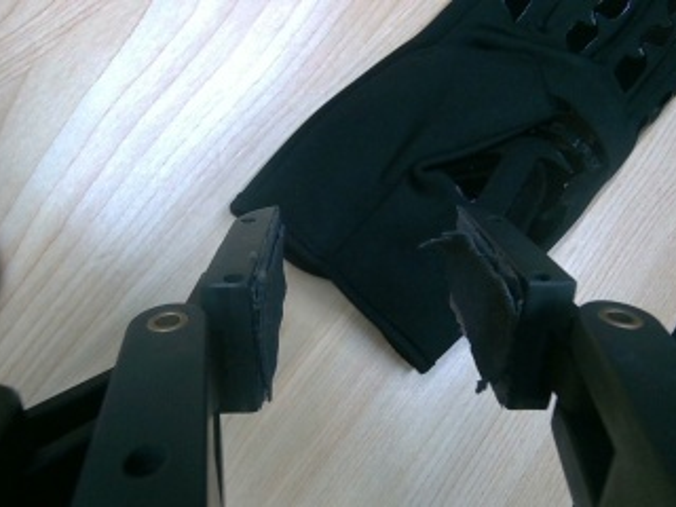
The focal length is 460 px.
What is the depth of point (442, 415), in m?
0.17
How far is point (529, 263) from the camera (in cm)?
8.3
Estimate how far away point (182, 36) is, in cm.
18.1
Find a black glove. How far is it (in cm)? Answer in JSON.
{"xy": [495, 117], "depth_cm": 17.5}
